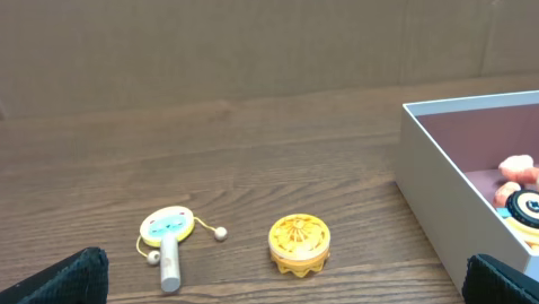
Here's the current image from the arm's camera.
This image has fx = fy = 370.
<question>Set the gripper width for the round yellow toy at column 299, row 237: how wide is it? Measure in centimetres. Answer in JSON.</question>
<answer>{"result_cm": 4.8}</answer>
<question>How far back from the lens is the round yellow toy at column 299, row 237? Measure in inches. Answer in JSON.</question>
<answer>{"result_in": 12.0}</answer>
